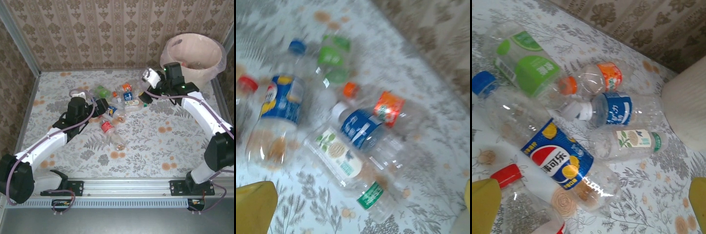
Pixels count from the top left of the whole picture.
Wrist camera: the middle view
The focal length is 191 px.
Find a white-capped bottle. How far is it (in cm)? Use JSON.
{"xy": [359, 127], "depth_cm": 29.2}
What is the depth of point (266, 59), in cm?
37.6
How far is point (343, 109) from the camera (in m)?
0.327
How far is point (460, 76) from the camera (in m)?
0.445
